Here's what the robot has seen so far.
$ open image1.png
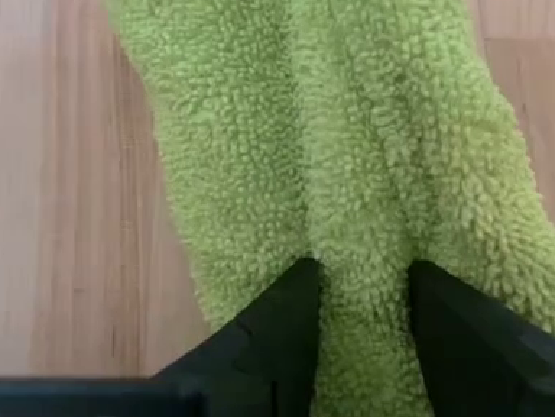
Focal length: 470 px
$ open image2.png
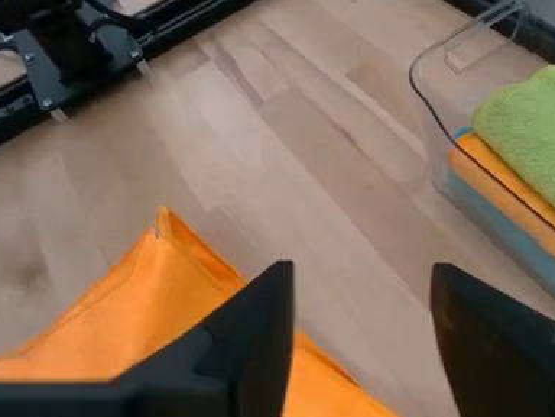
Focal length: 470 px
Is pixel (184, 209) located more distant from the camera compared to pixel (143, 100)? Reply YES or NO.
NO

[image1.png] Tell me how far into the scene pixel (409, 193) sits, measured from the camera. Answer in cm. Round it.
10 cm.

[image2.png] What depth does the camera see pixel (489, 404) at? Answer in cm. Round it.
The depth is 8 cm.

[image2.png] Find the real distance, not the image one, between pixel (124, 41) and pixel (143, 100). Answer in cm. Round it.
Close to 8 cm.

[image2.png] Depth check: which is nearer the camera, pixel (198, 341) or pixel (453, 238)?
Pixel (198, 341), I think.

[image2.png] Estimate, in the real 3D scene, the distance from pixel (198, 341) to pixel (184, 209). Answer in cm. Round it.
That's roughly 37 cm.

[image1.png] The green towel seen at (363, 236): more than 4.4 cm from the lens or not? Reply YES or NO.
YES

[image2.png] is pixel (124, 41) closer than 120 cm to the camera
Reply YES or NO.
YES

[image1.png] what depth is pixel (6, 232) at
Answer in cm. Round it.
Depth: 12 cm.

